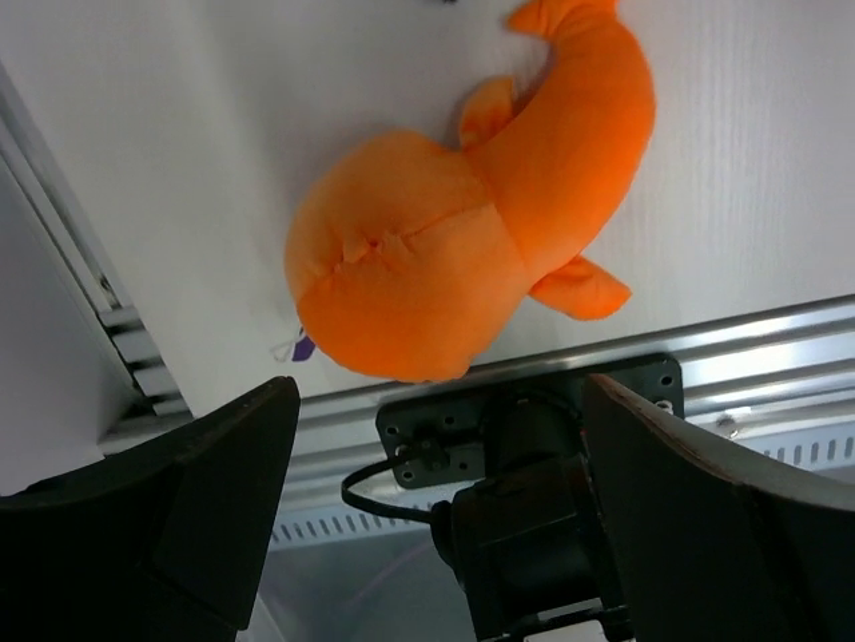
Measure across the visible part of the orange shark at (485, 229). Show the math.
Real size ≈ 18.5 cm
Opposite edges: (334, 358), (652, 87)
Size in pixels = √((652 - 334)² + (358 - 87)²) = 418 px
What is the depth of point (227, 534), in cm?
10.2
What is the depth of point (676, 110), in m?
0.264
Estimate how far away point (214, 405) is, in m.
0.361
